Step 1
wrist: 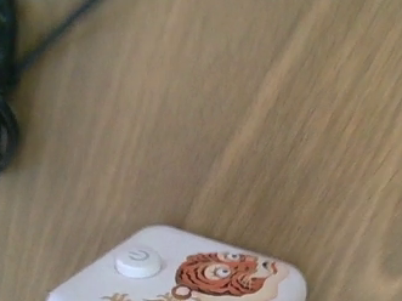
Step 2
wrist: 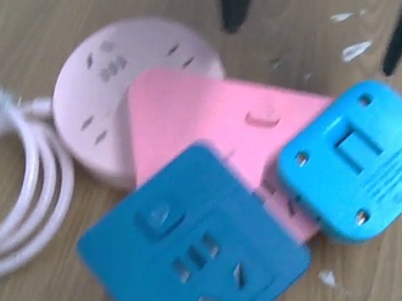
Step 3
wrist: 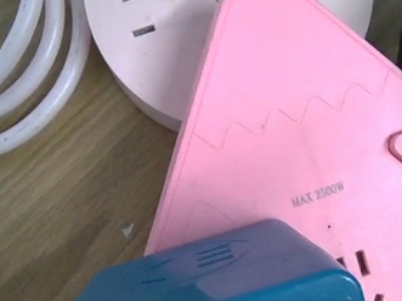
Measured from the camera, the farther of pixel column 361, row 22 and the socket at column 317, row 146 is pixel column 361, row 22.
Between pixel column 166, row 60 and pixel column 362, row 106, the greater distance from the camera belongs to pixel column 166, row 60.
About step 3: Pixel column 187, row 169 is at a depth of 13.3 centimetres.
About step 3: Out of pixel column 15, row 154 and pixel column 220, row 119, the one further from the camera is pixel column 15, row 154.
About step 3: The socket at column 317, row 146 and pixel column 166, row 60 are 6.2 centimetres apart.
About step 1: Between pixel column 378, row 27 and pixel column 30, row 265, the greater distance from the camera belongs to pixel column 30, row 265.
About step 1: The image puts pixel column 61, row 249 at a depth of 18.5 centimetres.
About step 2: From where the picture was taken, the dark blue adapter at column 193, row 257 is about 15.5 centimetres away.
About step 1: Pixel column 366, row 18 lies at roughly 11.9 centimetres from the camera.
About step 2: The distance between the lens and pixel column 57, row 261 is 26.9 centimetres.
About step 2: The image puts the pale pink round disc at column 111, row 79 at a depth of 28.7 centimetres.
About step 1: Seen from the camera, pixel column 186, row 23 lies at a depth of 14.0 centimetres.
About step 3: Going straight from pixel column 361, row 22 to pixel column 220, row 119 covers 6.8 centimetres.
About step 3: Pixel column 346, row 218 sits 13.2 centimetres from the camera.
